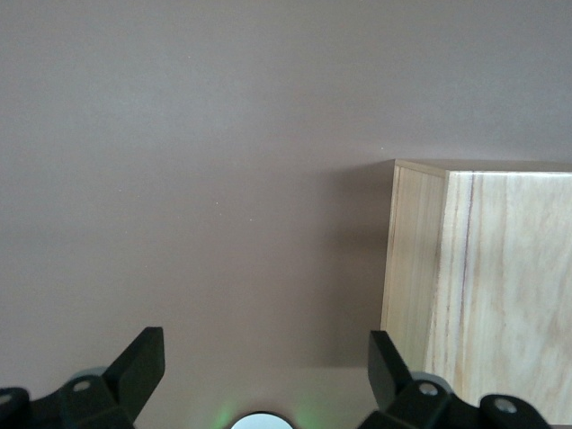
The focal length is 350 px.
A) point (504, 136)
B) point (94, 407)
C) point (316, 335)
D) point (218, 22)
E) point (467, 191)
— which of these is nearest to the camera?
point (94, 407)

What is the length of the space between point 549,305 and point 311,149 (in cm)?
40.1

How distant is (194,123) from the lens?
23.11 inches

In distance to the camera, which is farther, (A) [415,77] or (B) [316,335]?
(B) [316,335]

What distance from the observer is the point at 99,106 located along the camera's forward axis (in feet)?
1.91

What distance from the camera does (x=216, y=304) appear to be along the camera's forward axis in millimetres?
657

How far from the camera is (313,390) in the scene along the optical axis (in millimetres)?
696

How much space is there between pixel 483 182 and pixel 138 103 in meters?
0.53

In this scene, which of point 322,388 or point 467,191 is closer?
point 467,191

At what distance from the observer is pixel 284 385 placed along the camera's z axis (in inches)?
27.31

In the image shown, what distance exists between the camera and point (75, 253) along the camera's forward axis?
63.6cm

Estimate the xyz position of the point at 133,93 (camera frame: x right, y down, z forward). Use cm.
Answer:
(-25.2, -19.9, 57.7)

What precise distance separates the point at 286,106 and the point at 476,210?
1.095 feet

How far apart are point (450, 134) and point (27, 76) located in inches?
27.88

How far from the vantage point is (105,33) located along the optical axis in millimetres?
558

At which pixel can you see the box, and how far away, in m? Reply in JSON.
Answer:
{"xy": [484, 277], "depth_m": 0.420}

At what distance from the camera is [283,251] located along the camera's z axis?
2.082ft

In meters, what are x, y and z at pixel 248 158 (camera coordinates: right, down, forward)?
(-0.064, -0.095, 0.599)
